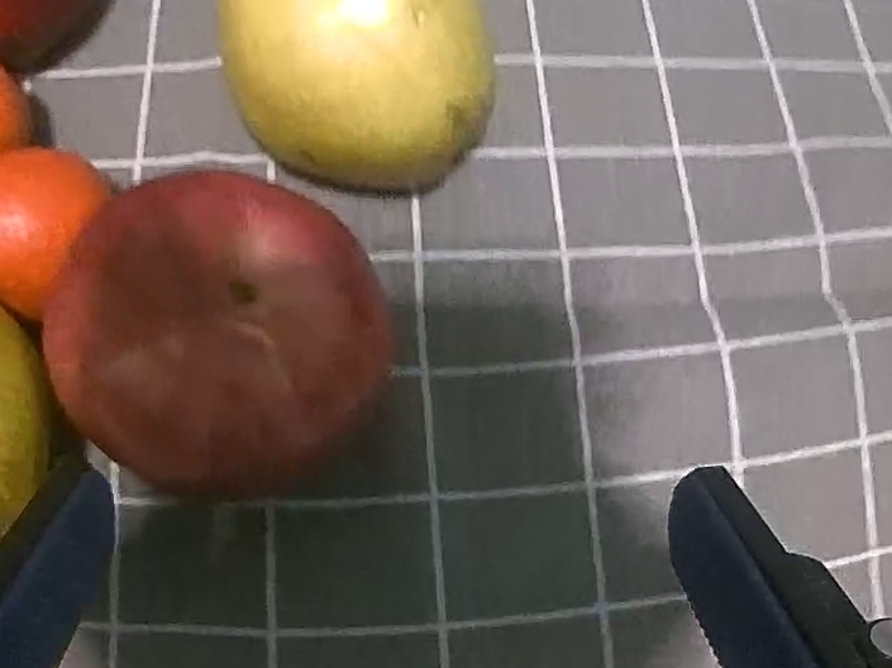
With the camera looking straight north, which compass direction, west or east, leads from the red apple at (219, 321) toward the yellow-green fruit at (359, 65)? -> east
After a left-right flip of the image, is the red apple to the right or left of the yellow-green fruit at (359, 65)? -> right
